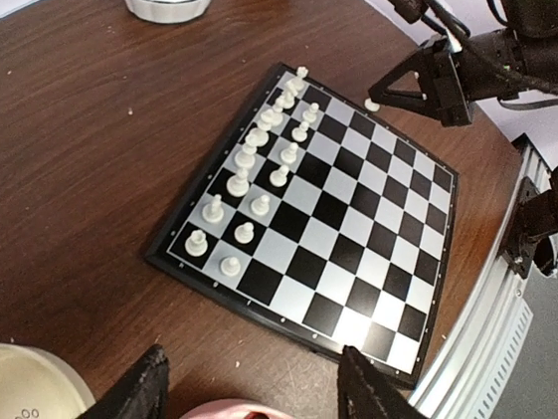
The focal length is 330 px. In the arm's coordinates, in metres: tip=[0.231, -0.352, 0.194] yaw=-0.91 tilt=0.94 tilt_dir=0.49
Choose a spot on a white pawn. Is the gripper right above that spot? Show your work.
White pawn: at (212, 212)
Going straight down, the gripper lands at: (202, 356)
Error right in the picture ≈ 0.000 m
Error up in the picture ≈ 0.117 m
Picture right, in the arm's axes = (cos(yaw), sin(yaw)) = (cos(-0.91), sin(-0.91)) = (0.614, -0.790)
Picture up, in the arm's axes = (-sin(yaw), cos(yaw)) = (0.790, 0.614)
Move = error right · picture right + error up · picture up = 0.000 · (0.614, -0.790) + 0.117 · (0.790, 0.614) = (0.092, 0.072) m
New position = tip + move = (0.231, -0.352) + (0.092, 0.072) = (0.323, -0.280) m
Distance to move = √(0.092² + 0.072²) = 0.117 m
Lined up (within 0.02 m)? 0.117 ≥ 0.02, so no
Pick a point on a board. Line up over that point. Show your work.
Board: at (344, 260)
Going straight down, the gripper lands at: (202, 356)
Error right in the picture ≈ 0.125 m
Error up in the picture ≈ 0.087 m
Picture right, in the arm's axes = (cos(yaw), sin(yaw)) = (cos(-0.91), sin(-0.91)) = (0.614, -0.790)
Picture up, in the arm's axes = (-sin(yaw), cos(yaw)) = (0.790, 0.614)
Move = error right · picture right + error up · picture up = 0.125 · (0.614, -0.790) + 0.087 · (0.790, 0.614) = (0.145, -0.045) m
New position = tip + move = (0.231, -0.352) + (0.145, -0.045) = (0.376, -0.397) m
Distance to move = √(0.145² + (-0.045)²) = 0.152 m
Lined up to begin with (within 0.02 m)? 0.152 ≥ 0.02, so no
